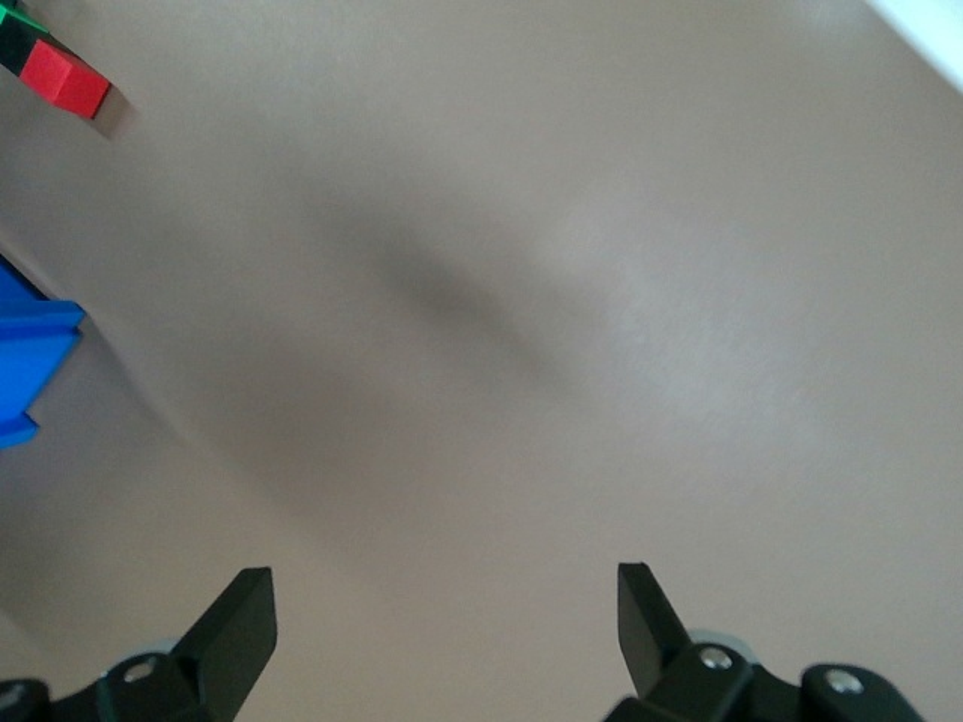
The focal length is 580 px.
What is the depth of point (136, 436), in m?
0.506
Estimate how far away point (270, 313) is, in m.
0.474
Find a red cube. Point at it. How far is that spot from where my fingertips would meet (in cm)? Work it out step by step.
Where the fingertips would meet: at (446, 575), depth ≈ 16.4 cm
Red cube: at (57, 75), depth ≈ 43.6 cm
Forward = object depth − fingertip depth = 43.6 − 16.4 = 27.2 cm
Right of the fingertips ≈ -31.2 cm
Down from the fingertips ≈ -27.7 cm
Straight-line distance = √(forward² + right² + down²) = √(27.2² + (-31.2)² + (-27.7)²) = 49.8 cm
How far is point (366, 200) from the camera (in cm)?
45.1
